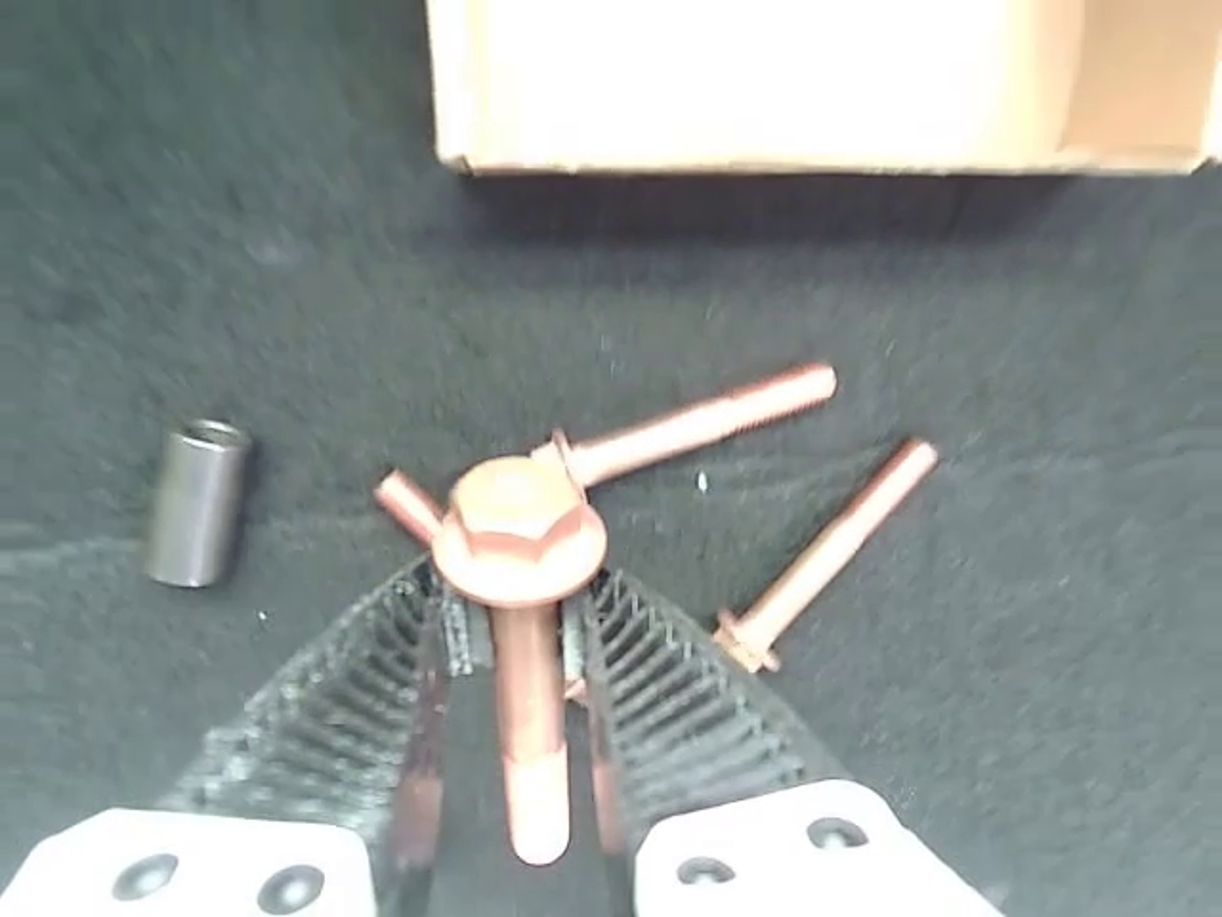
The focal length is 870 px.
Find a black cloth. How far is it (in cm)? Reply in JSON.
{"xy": [243, 243], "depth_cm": 17.8}
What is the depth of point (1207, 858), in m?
0.249
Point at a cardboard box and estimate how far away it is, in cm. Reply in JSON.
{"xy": [545, 85], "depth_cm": 16.9}
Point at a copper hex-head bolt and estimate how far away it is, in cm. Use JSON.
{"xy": [596, 459], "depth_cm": 19.1}
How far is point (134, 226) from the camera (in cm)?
17.6
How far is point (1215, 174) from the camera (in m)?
0.195
